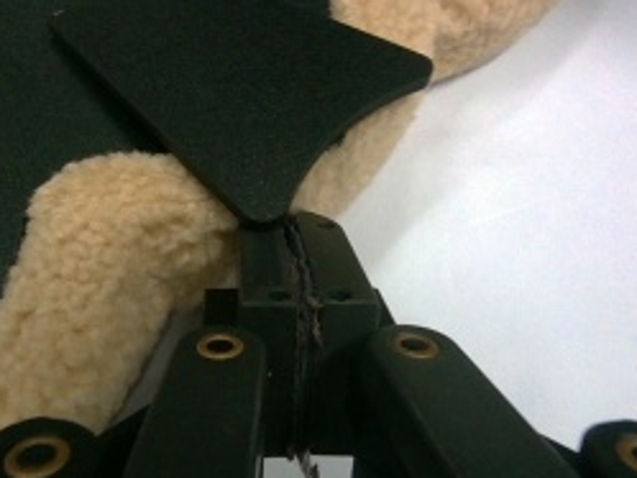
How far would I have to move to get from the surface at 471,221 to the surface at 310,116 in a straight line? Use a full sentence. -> A straight line from the surface at 471,221 to the surface at 310,116 would be 53 millimetres long.
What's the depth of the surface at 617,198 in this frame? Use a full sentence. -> From the viewpoint of this photo, the surface at 617,198 is 148 millimetres away.
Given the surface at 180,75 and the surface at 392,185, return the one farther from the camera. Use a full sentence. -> In this photo, of the surface at 180,75 and the surface at 392,185, the more distant one is the surface at 392,185.
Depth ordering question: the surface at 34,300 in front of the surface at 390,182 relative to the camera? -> yes
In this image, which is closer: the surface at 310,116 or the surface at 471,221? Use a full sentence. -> The surface at 310,116 and the surface at 471,221 differ in depth, and the closer of them is the surface at 310,116.
